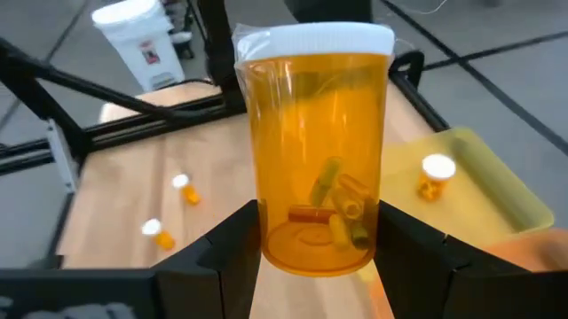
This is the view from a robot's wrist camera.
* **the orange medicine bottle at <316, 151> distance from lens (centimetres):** 7.8
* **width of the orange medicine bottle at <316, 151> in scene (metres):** 0.038
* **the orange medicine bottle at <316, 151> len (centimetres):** 6.8
